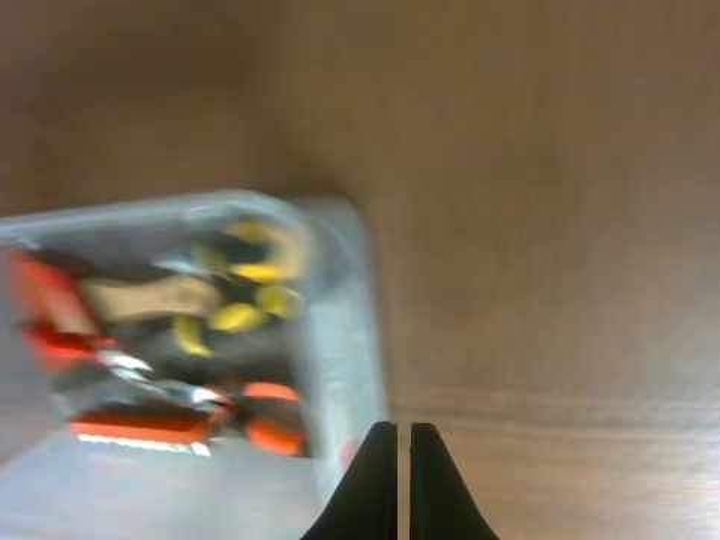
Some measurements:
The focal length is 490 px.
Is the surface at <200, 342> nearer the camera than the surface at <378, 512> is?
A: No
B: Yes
A
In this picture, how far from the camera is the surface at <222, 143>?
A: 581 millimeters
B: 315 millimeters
B
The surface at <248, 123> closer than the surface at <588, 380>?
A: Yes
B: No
B
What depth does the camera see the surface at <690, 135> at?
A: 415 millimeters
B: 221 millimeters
B
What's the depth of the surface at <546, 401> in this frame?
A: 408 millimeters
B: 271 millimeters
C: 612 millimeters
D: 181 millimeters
B
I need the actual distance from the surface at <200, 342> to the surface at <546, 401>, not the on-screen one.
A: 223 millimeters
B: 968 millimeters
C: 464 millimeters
A
